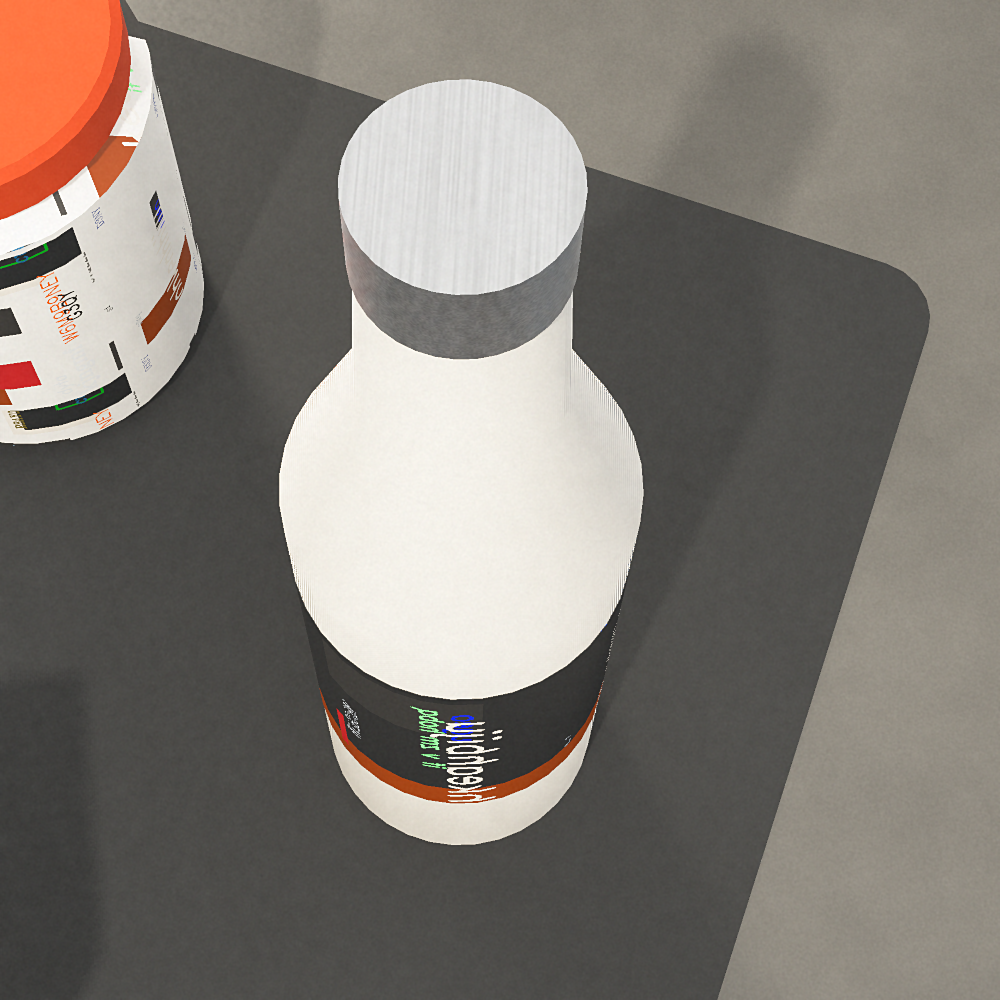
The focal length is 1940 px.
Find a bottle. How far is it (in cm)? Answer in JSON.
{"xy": [461, 473], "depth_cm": 27.4}
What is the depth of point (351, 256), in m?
0.236
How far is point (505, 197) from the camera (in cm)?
23.2
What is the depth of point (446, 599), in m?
0.297
